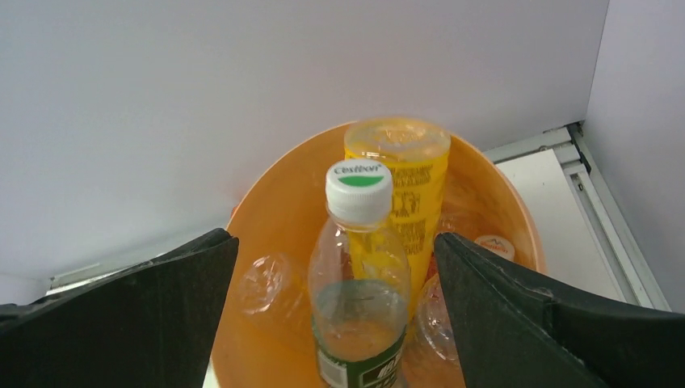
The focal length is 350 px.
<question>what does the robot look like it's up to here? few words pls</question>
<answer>Picking up or dropping off a bottle</answer>
<question>depth of point (89, 37)</question>
<answer>0.328 m</answer>
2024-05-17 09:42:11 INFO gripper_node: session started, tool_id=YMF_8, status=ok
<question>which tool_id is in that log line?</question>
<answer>YMF_8</answer>
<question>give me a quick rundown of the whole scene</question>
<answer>Two dark gripper jaws sit on either side of a clear plastic bottle with a white cap and a green label. Behind it is a round orange container holding a yellow printed cylinder and some other clear plastic items. The surroundings are plain pale grey-white panels, with a metal track at the right.</answer>
<question>depth from camera for the bin near (266, 210)</question>
<answer>0.309 m</answer>
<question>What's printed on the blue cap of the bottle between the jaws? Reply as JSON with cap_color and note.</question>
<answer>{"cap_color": "white", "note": "the cap is white, not blue, with a green mark and some small dark lettering"}</answer>
<question>Not the pixel distance, the real one: how far is the bin near (266, 210) from the spot near (404, 186)?</question>
<answer>0.146 m</answer>
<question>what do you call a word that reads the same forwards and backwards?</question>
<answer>It's called a palindrome, like "level".</answer>
